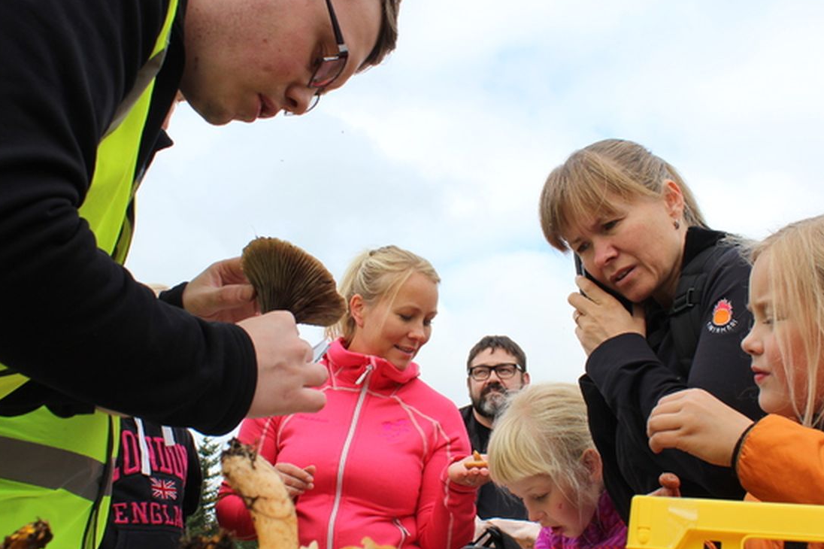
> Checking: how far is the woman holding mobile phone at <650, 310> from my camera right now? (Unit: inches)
79.2
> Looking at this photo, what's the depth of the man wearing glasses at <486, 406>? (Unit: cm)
336.8
